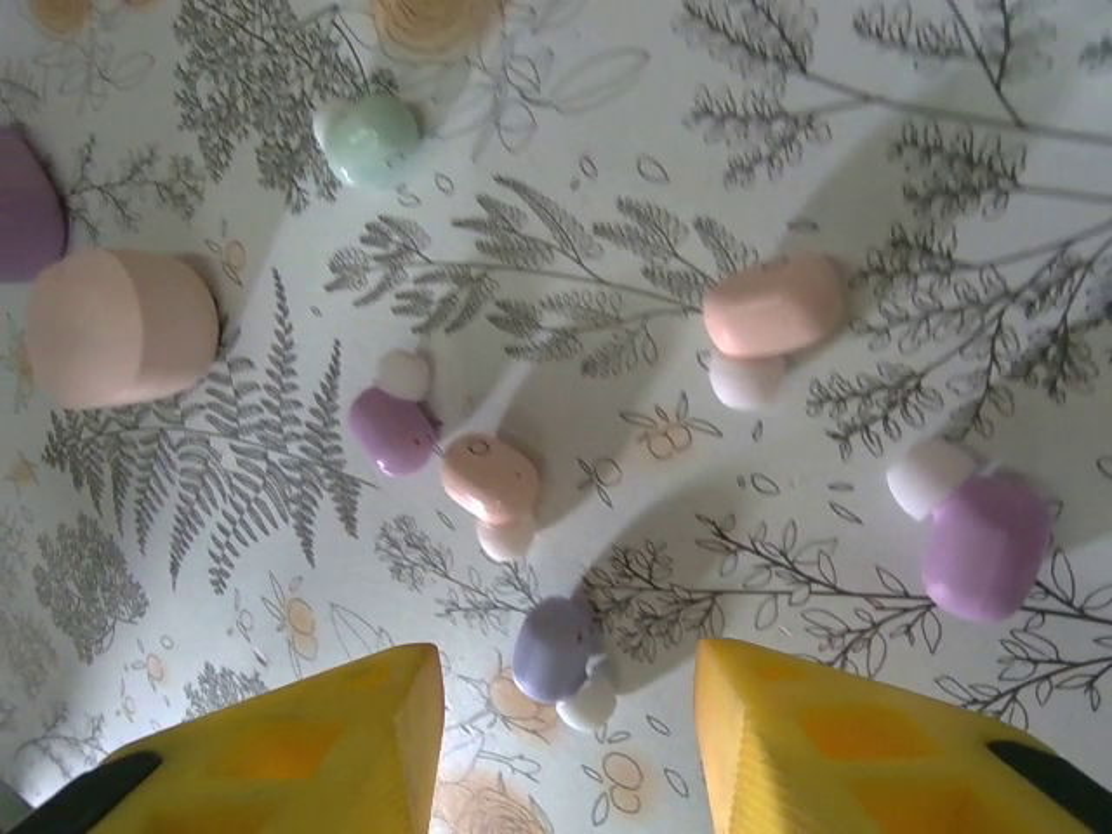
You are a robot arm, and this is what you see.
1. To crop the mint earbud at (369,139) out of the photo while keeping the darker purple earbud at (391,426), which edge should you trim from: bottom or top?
top
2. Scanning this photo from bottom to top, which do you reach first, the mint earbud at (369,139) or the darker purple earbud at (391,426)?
the darker purple earbud
